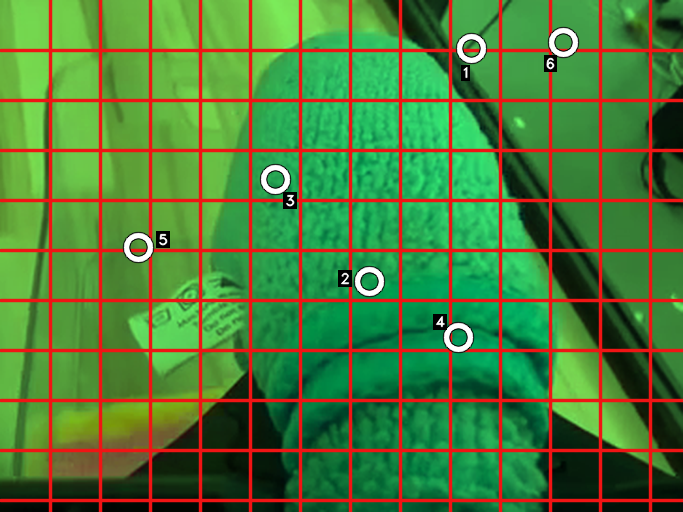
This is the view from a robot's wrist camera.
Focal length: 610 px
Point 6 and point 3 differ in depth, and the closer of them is point 3.
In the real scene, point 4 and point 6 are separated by 266.3 cm, point to point.
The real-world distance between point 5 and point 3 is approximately 24.1 cm.
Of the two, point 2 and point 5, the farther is point 5.
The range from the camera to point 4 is 6.8 cm.
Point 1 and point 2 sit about 230.3 cm from each other.
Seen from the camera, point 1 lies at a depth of 220.0 cm.
